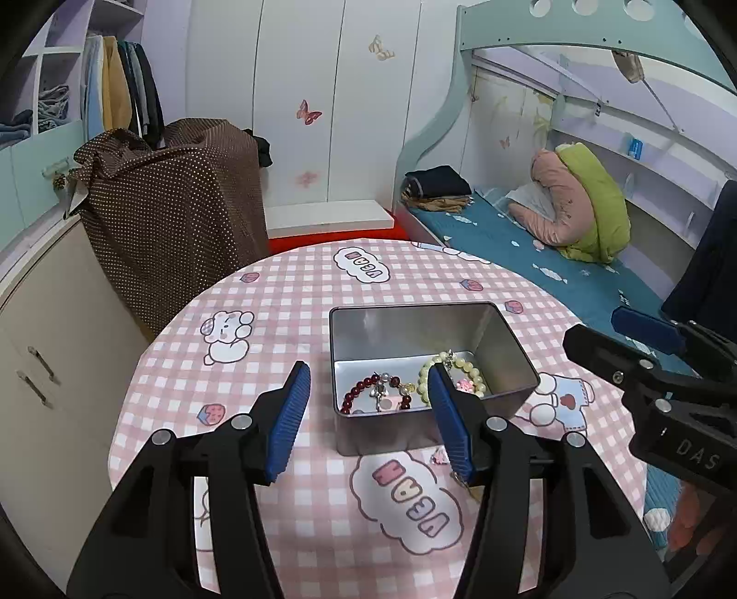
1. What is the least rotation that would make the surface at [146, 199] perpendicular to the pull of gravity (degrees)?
Roughly 85 deg
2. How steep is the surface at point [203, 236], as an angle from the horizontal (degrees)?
Roughly 84 deg
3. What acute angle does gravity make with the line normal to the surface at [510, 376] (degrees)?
Roughly 90 deg
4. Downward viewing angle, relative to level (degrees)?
Roughly 39 deg
